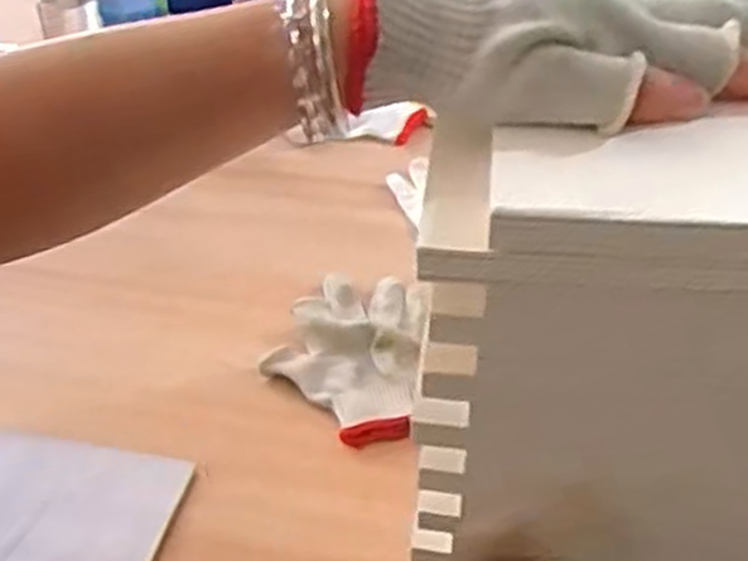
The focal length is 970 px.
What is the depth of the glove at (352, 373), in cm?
73.7
